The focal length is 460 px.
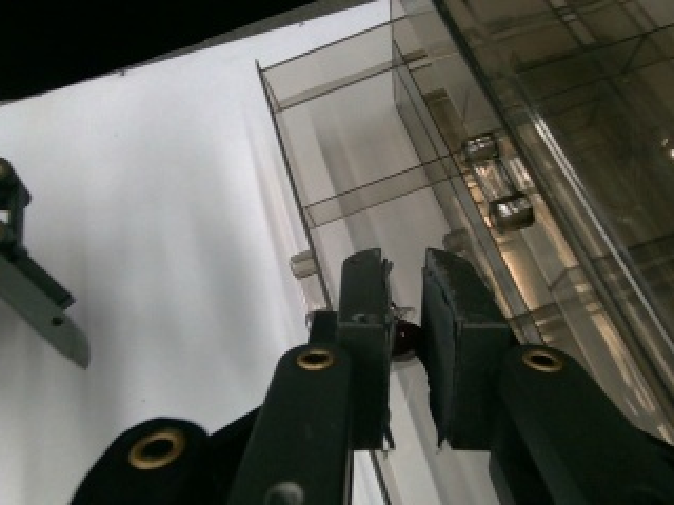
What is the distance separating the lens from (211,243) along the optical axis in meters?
0.257

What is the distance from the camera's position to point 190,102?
0.302 m

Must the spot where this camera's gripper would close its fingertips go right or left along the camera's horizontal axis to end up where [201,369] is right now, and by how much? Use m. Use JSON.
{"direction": "left", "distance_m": 0.080}

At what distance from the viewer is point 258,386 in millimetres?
220

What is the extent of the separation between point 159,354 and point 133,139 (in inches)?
5.65

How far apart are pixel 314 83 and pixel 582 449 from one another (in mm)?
213

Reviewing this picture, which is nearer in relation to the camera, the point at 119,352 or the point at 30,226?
the point at 119,352

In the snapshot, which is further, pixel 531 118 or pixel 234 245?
pixel 234 245

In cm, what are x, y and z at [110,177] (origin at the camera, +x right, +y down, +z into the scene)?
(-13.9, -4.6, 28.7)

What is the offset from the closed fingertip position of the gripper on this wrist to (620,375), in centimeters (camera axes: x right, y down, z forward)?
(6.0, 2.6, 0.4)

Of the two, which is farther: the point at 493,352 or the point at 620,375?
the point at 620,375

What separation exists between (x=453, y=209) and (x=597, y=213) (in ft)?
0.388

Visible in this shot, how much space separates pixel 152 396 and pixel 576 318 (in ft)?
0.632

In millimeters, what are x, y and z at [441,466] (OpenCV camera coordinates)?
(45, 91, 193)

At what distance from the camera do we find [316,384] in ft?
0.201

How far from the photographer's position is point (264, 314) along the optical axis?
23.4 centimetres

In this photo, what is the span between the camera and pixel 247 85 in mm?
301

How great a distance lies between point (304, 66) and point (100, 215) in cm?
15.3

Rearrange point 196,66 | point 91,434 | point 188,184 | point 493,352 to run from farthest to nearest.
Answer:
point 196,66, point 188,184, point 91,434, point 493,352

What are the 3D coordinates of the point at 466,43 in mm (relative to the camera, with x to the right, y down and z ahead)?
(43, -70, 150)

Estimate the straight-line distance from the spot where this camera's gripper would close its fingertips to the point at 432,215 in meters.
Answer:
0.138

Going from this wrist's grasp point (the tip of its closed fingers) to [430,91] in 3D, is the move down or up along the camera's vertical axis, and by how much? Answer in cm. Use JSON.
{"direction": "up", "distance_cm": 8.1}

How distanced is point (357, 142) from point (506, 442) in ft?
0.735

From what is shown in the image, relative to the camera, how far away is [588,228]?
115mm

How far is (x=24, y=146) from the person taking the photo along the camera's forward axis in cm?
30.7

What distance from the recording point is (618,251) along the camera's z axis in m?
0.110

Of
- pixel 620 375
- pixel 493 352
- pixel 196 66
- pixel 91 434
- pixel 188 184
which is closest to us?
pixel 493 352
